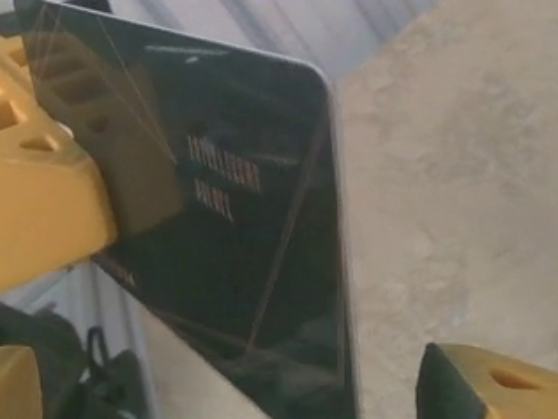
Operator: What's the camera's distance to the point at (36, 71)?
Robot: 5.0 in.
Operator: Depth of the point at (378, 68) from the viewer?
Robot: 27.2 in.
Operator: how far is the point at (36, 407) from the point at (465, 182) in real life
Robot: 17.8 in.
